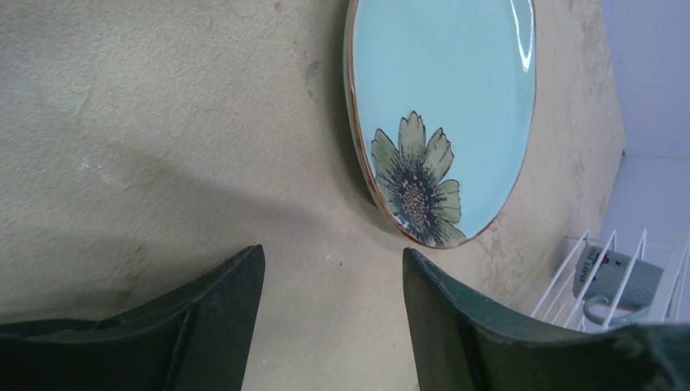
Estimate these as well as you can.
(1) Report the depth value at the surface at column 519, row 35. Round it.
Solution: ~25 centimetres.
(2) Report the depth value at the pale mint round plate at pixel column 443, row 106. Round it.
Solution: ~22 centimetres.
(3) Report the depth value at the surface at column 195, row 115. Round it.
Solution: ~13 centimetres.
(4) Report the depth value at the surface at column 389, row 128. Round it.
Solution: ~19 centimetres.
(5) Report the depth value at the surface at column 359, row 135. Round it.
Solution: ~15 centimetres.
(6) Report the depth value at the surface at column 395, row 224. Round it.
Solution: ~18 centimetres.
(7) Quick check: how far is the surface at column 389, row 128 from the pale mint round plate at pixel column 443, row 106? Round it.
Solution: ~5 centimetres.
